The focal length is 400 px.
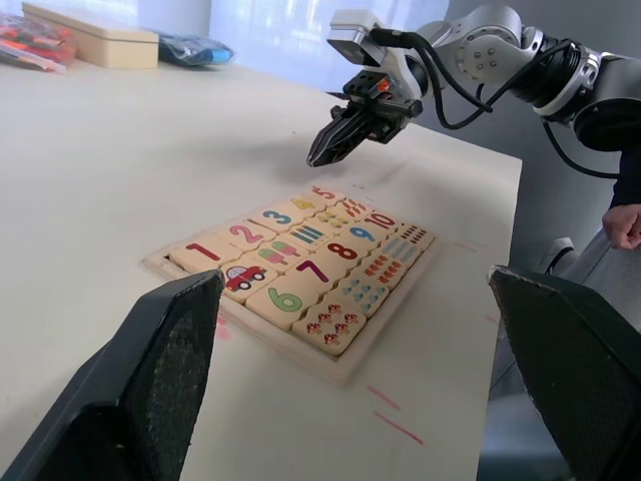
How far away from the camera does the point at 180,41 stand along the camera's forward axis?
27.47 inches

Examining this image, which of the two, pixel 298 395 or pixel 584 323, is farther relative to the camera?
pixel 298 395

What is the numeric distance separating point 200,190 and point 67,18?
50.0cm

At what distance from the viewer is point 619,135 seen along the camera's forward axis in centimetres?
38.4

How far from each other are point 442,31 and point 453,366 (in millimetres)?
317

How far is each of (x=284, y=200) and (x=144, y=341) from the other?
26.4 cm

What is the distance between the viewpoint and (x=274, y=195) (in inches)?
13.05

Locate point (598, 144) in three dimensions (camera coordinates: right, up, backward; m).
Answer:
(0.286, 0.097, -0.401)

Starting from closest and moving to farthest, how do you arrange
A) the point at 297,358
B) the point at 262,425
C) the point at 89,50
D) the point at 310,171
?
1. the point at 262,425
2. the point at 297,358
3. the point at 310,171
4. the point at 89,50

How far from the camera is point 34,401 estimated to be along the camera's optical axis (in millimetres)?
132

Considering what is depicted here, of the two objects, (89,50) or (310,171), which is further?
(89,50)

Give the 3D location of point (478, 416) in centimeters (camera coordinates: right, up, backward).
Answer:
(7.2, -8.0, -17.8)

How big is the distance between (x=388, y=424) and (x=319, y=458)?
35mm

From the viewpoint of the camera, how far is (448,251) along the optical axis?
0.32 meters

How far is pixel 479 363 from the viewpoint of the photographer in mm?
211

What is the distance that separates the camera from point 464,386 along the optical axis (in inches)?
7.59

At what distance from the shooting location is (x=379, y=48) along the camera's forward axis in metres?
0.34

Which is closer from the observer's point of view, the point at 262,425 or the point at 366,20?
the point at 262,425

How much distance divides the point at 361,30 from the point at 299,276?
0.21 m

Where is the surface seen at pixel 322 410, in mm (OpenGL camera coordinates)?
(1, -69, -160)

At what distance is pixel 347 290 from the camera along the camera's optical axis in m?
0.23

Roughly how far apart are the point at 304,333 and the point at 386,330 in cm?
4.8

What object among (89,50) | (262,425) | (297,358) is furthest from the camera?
(89,50)
